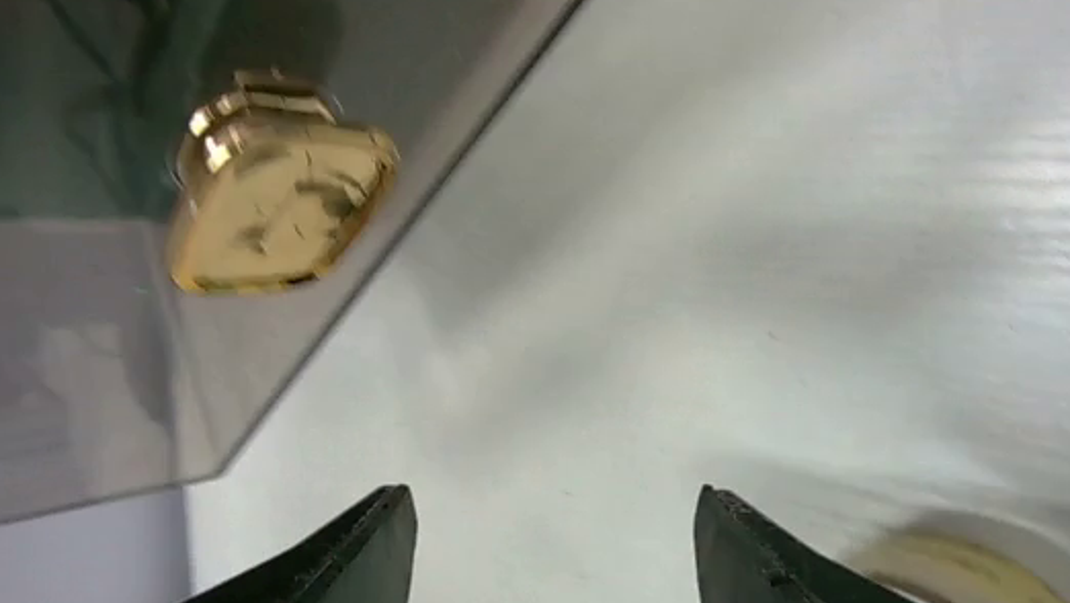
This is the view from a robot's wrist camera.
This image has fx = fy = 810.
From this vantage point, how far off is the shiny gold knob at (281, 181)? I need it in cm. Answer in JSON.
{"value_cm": 10.8}
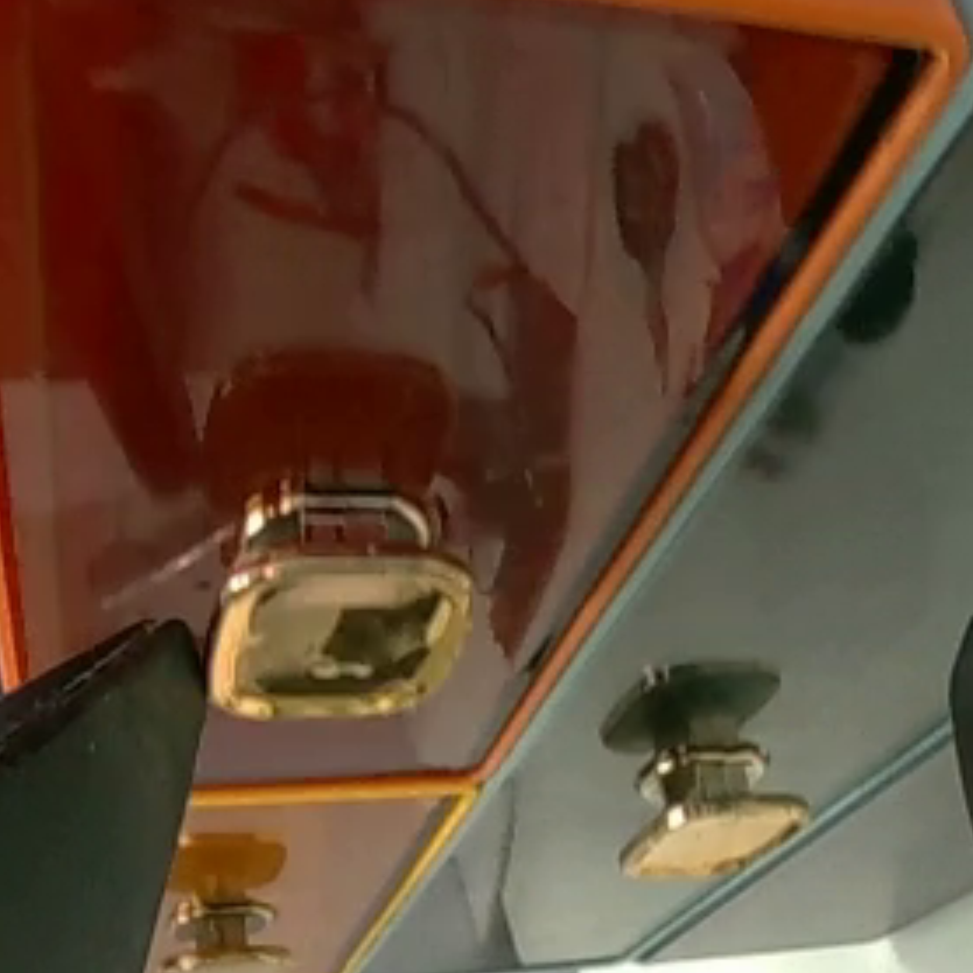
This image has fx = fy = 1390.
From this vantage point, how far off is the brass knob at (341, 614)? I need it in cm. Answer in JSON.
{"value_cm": 14.6}
